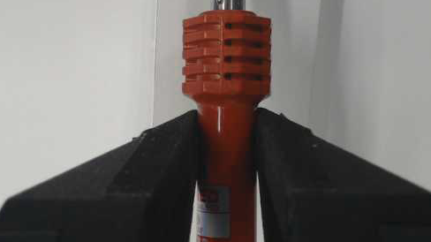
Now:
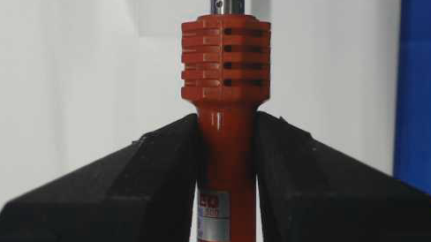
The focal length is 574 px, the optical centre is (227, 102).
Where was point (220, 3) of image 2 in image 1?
moved
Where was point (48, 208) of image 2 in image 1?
on the gripper
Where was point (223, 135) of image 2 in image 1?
moved
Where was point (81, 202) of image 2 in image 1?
on the gripper
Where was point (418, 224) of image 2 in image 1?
on the gripper
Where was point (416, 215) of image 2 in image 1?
on the gripper
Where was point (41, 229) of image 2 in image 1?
on the gripper
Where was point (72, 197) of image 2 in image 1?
on the gripper
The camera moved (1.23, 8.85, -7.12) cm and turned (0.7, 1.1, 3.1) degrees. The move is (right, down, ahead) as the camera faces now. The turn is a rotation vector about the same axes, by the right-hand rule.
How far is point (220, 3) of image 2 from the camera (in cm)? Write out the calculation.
In image 1: it moved, so can't triangulate
Depth by eye ≈ 15.2 cm
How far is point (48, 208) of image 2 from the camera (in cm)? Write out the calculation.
In image 1: it moves with the camera, so can't triangulate
Depth by eye ≈ 8.0 cm
